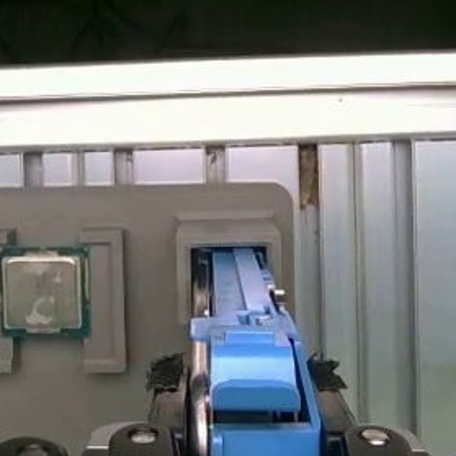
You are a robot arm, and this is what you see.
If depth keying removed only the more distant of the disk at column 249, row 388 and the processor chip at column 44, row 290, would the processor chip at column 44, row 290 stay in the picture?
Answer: no
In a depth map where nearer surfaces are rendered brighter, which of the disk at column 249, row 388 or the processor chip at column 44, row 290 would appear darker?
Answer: the processor chip
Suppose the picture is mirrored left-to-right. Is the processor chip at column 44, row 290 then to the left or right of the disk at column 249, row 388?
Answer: right
